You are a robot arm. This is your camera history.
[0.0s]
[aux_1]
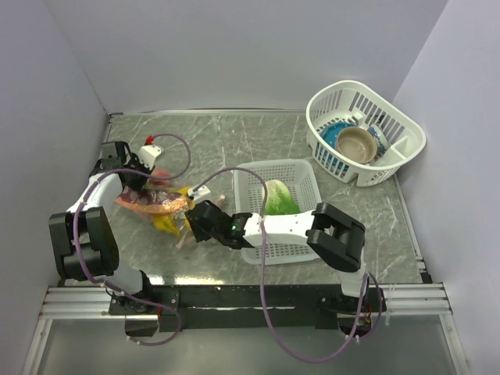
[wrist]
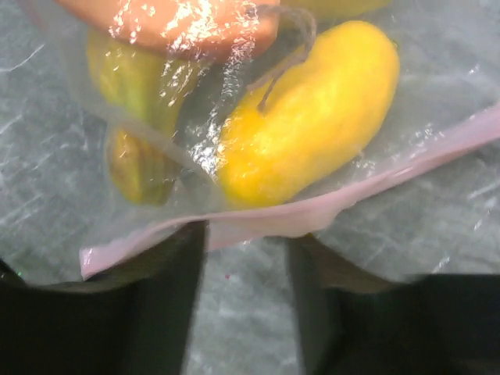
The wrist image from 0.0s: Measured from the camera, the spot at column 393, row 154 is 190 millimetres away.
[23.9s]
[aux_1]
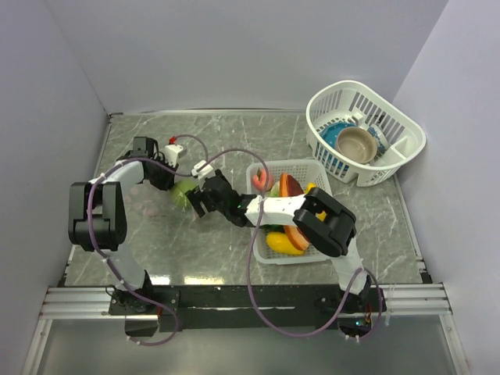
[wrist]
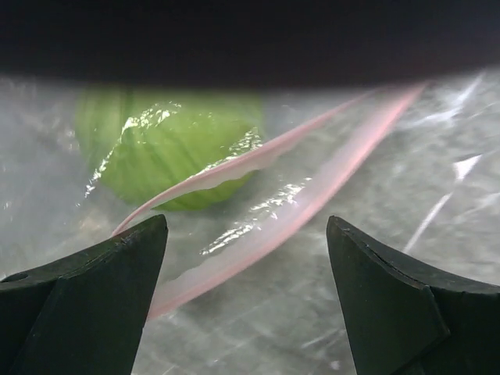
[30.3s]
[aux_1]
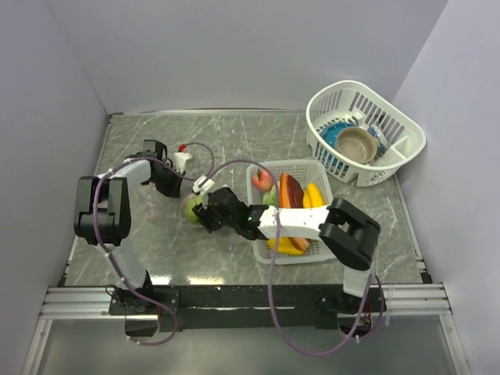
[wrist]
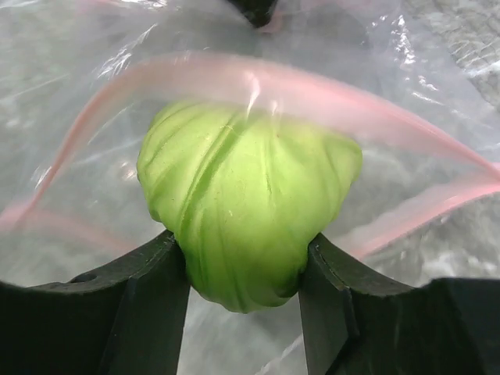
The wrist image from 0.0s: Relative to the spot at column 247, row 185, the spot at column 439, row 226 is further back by 47 millimetres.
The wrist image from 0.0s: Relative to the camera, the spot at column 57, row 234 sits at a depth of 237 millimetres.
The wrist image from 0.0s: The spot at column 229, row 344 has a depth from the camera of 209 millimetres.
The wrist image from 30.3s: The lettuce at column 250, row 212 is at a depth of 103 millimetres.
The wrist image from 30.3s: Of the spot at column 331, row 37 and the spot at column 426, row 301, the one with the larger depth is the spot at column 331, row 37.
